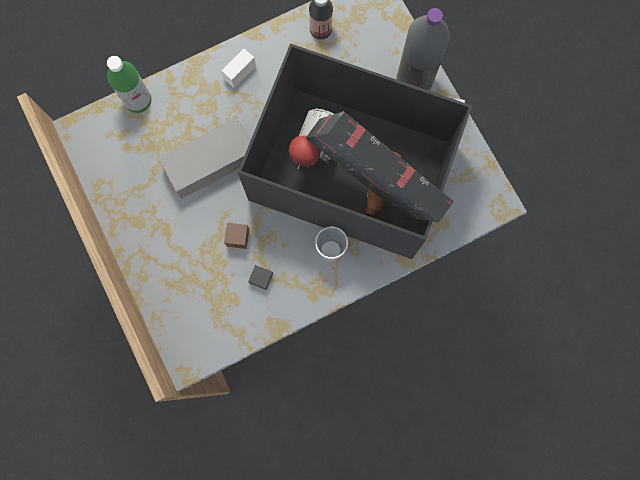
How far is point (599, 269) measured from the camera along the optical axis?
2.555 meters

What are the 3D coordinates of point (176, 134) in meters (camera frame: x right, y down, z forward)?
(-0.339, -0.249, 1.668)

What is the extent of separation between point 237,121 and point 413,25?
44.5 cm

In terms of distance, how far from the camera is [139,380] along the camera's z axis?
97.39 inches

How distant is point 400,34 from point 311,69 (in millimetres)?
303

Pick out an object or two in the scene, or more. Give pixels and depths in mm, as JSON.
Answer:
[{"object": "block", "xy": [239, 68], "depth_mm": 1650}, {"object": "bottle", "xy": [128, 85], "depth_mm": 1539}]

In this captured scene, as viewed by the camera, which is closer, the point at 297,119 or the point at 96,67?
the point at 297,119

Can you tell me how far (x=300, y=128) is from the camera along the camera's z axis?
1668 millimetres

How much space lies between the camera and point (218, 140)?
1.600 metres

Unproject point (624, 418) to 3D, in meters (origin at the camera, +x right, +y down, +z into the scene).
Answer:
(1.056, 0.619, 2.450)

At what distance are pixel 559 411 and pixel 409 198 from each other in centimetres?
144.3

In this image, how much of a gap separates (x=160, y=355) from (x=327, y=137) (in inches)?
24.48

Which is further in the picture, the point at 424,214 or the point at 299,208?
the point at 299,208

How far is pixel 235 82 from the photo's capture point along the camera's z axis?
167.3 centimetres

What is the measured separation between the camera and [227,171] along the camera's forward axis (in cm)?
162.7

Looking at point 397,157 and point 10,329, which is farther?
point 10,329

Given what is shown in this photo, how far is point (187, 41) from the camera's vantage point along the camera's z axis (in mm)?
2732

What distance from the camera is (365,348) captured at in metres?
2.497
